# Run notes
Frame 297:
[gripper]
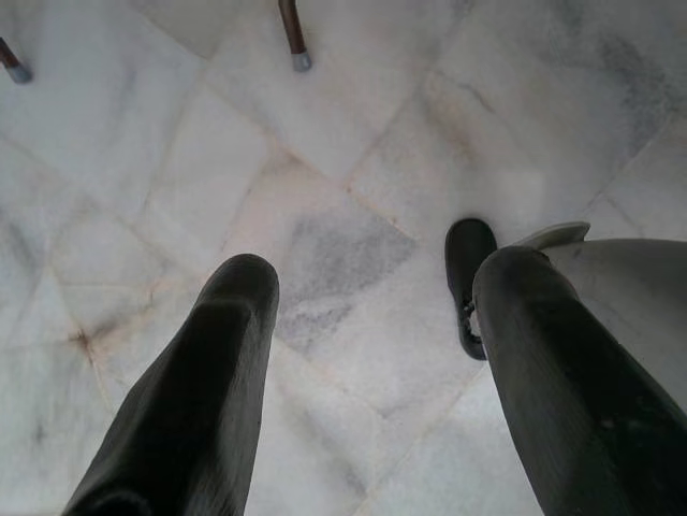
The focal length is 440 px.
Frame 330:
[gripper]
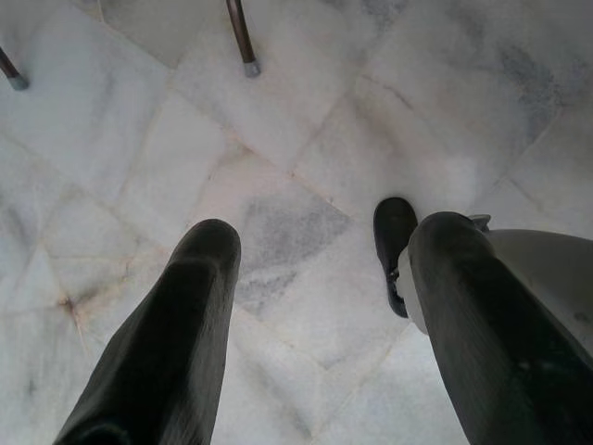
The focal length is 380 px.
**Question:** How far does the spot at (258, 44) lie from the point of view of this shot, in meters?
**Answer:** 0.624

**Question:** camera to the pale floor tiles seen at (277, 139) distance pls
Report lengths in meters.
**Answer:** 0.623

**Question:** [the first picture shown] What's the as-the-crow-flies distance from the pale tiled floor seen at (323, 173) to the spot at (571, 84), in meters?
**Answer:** 0.342

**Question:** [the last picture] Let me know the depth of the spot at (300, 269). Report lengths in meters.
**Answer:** 0.638

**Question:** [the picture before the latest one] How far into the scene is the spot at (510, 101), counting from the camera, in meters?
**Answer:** 0.570

